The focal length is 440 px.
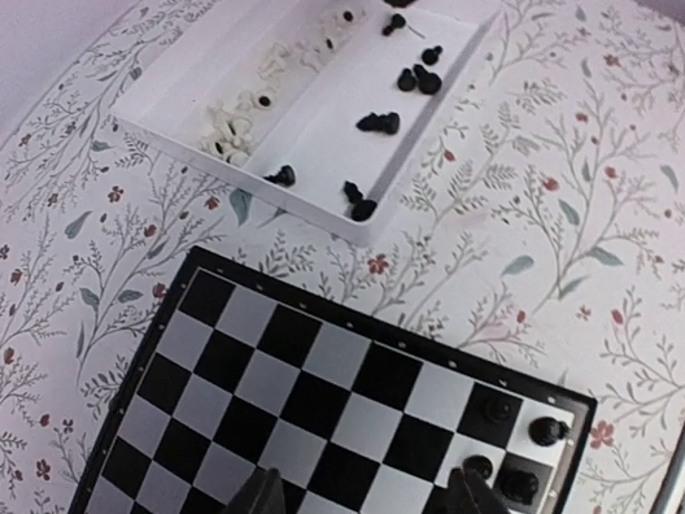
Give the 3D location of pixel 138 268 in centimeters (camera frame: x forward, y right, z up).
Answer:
(31.6, -15.7, -0.8)

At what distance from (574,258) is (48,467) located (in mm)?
415

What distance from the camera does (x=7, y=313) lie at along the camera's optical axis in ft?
1.045

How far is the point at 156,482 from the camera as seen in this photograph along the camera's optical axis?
0.235 m

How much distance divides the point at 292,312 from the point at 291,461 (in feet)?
0.295

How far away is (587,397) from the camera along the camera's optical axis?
22.4 centimetres

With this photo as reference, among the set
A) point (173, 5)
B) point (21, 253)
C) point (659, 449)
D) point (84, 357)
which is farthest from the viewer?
point (173, 5)

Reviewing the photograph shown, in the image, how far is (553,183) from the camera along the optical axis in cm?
29.9

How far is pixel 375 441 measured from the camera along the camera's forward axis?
0.760 feet

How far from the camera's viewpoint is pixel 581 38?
36.1cm

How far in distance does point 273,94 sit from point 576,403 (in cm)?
33.0

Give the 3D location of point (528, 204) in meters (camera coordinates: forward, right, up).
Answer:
(0.296, 0.133, 0.038)

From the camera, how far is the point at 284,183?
0.318 metres

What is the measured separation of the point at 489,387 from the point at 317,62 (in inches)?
11.85

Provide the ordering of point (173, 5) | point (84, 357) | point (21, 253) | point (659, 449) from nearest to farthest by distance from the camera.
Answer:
point (659, 449) → point (84, 357) → point (21, 253) → point (173, 5)

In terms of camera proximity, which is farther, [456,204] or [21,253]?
[21,253]

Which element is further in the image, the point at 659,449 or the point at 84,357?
the point at 84,357

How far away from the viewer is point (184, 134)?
0.345m

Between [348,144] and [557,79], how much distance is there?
0.199 meters

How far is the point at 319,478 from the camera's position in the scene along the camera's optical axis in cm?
22.7

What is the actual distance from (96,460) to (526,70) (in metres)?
0.457

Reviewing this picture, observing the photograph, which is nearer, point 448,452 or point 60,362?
point 448,452

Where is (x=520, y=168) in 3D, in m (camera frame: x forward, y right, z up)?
(0.308, 0.133, 0.067)
